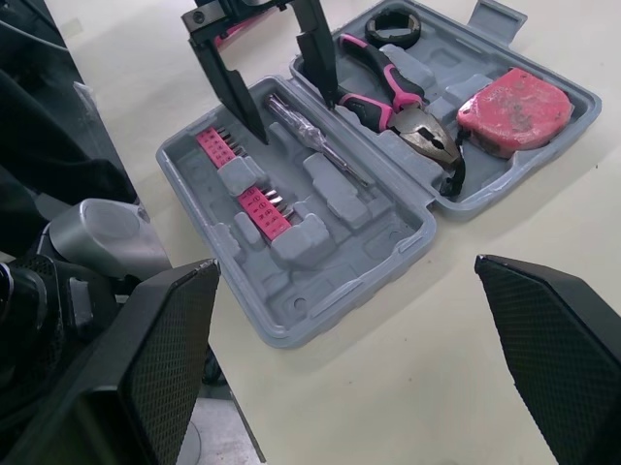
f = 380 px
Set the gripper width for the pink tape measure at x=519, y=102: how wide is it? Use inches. approx. 2.3 inches
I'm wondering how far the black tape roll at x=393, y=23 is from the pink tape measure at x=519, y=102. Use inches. approx. 5.7 inches
